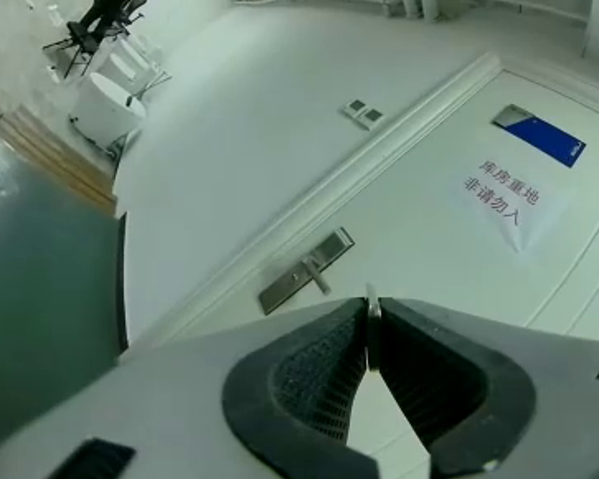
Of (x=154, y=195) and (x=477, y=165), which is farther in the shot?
(x=154, y=195)

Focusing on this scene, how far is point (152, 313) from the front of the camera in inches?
41.07

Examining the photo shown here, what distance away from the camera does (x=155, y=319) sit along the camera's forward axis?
101.4 cm

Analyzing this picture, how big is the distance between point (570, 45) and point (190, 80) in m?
3.156

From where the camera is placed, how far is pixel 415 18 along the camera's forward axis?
3.107ft

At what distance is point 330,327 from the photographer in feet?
0.289

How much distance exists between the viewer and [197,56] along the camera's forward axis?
2838mm

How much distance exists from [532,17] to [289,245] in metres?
1.578

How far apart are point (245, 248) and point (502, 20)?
5.176ft

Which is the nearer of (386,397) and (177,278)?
(386,397)

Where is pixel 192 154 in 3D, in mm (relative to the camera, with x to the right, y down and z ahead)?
(-652, -470, 1427)

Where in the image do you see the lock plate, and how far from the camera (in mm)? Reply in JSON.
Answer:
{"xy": [301, 270], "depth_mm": 743}

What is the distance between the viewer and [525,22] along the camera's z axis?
1.820ft

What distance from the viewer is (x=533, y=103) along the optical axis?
19.04 inches

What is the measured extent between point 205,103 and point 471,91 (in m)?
1.809

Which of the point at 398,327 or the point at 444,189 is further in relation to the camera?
the point at 444,189

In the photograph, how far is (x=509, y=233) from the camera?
46.0cm

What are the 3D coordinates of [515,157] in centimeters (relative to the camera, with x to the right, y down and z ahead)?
(58.7, -20.1, 48.8)
